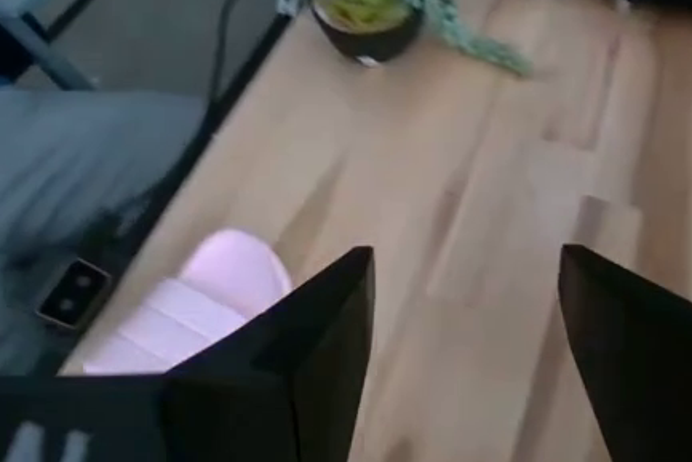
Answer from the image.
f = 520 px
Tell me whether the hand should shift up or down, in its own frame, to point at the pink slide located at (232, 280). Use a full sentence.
In the tool frame, pointing straight at the pink slide located at (232, 280) requires the gripper to move down.
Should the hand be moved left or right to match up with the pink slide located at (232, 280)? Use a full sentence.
Horizontally, the pink slide located at (232, 280) is offset from the gripper to the left.
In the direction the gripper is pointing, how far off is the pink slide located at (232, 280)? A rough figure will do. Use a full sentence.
To be level with the pink slide located at (232, 280), the gripper must still advance 22cm.
